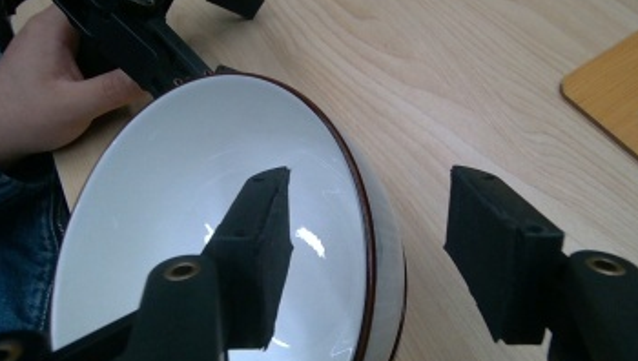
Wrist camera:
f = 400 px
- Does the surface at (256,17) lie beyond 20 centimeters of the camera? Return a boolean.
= True
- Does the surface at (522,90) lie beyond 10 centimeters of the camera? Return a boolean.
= True
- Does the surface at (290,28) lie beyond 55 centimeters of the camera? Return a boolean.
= False
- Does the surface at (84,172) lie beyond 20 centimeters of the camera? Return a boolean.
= True
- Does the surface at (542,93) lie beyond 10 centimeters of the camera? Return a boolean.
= True
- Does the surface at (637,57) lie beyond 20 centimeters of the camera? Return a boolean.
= True
